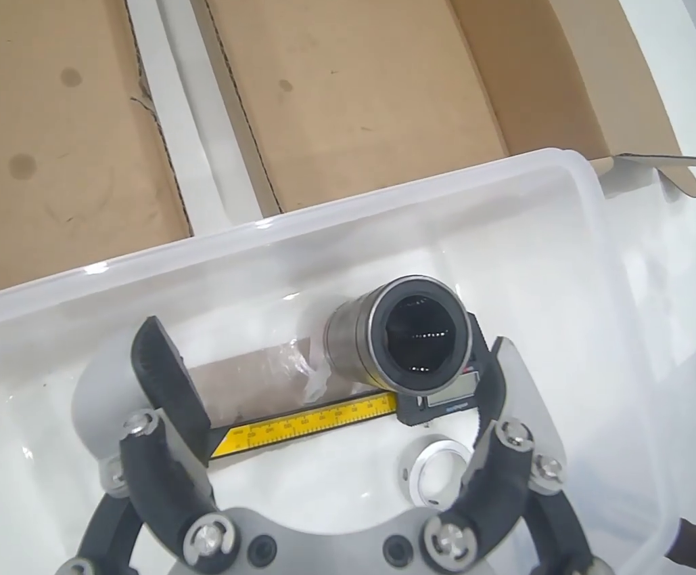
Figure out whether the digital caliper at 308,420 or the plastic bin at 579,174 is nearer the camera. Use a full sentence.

Comparing the plastic bin at 579,174 with the digital caliper at 308,420, the nearer to the camera is the plastic bin.

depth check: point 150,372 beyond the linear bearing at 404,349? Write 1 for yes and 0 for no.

0

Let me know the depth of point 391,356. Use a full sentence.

Relative to the camera, point 391,356 sits at a depth of 13.6cm.

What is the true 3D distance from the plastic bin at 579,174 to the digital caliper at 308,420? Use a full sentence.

The segment joining the plastic bin at 579,174 and the digital caliper at 308,420 has a length of 17.9cm.

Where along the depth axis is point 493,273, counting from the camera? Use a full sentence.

Seen from the camera, point 493,273 lies at a depth of 24.8cm.

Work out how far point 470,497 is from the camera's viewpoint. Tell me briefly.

From the viewpoint of this photo, point 470,497 is 6.8cm away.

